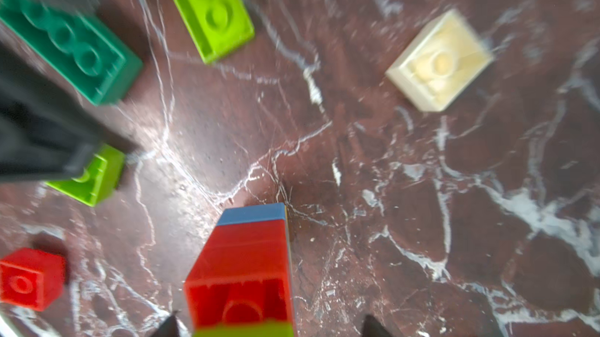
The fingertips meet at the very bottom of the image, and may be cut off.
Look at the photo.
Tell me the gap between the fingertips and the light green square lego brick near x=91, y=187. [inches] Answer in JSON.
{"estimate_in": 5.4}
